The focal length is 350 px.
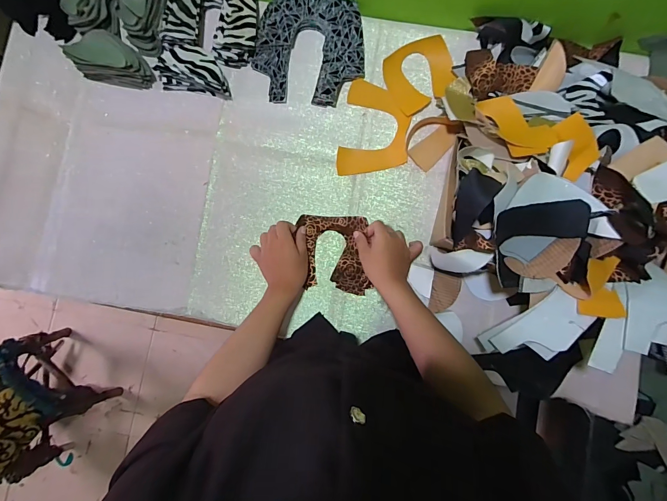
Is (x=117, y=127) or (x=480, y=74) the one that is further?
(x=117, y=127)

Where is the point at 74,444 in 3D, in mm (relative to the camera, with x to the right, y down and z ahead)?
(-1012, 755, 1357)

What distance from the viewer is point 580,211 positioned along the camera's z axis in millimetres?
450

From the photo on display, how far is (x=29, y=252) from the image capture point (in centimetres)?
63.4

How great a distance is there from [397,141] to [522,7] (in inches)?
11.04

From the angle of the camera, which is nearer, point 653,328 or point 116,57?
point 653,328

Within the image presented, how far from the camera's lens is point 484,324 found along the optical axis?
1.932 ft

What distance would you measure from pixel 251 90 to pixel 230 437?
0.583 m

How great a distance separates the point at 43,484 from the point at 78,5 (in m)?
1.724

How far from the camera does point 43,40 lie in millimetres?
654

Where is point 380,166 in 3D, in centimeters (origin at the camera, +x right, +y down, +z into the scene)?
(8.4, -14.9, 61.8)

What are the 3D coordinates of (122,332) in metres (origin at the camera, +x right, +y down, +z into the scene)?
(-0.834, 0.322, 1.374)

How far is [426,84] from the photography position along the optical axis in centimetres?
62.5

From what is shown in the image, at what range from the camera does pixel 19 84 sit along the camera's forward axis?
25.33 inches

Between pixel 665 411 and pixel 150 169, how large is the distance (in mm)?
1093

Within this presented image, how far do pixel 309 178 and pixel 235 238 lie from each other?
0.560ft

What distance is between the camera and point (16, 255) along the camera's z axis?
25.03 inches

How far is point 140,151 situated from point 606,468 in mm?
1077

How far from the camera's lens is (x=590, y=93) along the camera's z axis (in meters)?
0.538

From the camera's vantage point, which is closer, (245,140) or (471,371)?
(471,371)

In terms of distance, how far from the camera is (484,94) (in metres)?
0.604
